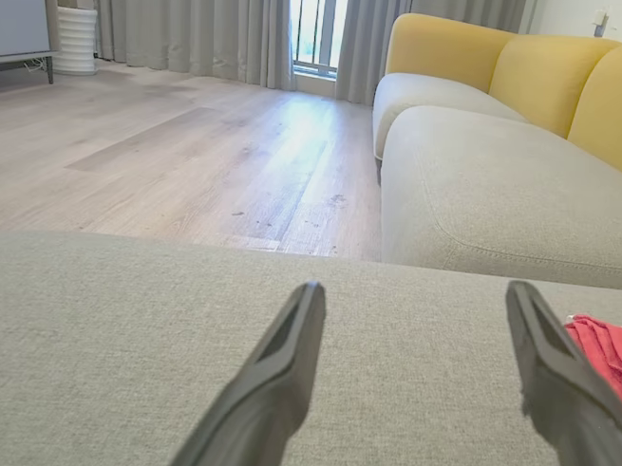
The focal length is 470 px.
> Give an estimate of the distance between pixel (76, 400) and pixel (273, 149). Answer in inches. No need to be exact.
roughly 74 in
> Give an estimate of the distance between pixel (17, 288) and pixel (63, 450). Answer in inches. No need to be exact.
roughly 6 in
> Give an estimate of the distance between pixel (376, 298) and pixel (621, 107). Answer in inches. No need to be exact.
roughly 48 in
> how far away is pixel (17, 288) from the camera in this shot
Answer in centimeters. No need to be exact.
I'd estimate 34 cm.
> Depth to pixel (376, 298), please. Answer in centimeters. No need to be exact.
It's roughly 34 cm from the lens.
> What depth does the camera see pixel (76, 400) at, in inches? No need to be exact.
Around 9 in.
